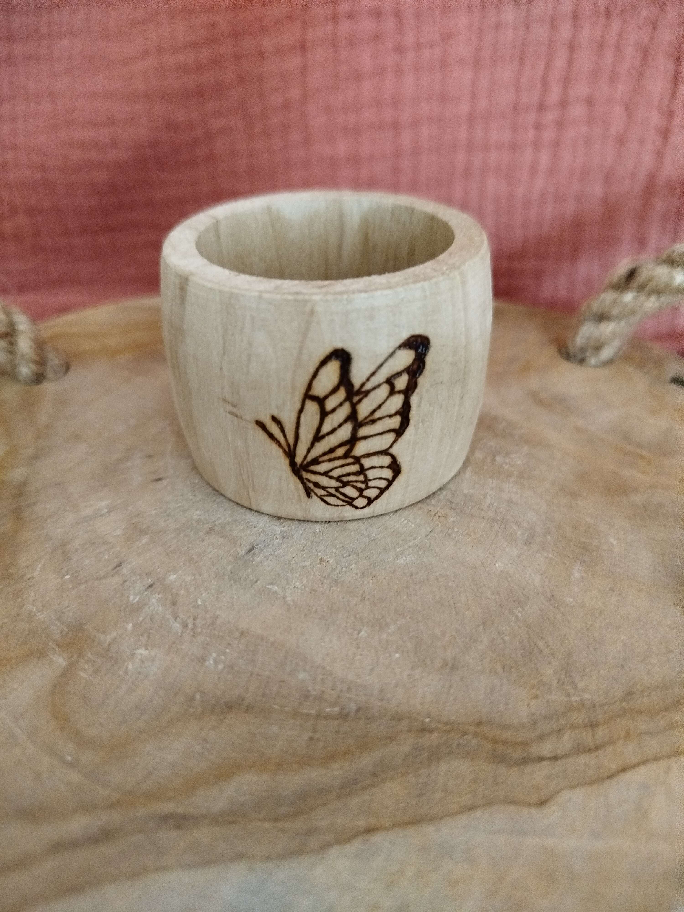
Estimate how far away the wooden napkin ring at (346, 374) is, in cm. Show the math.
Edges: (163, 329), (491, 329)
Actual span ~ 5.4 cm
Span in pixels = 491 - 163 = 328 px
Focal length ~ 630 px
Depth = focal length * actual span / span in pixels = 630 * 5.4 / 328 = 10.4 cm
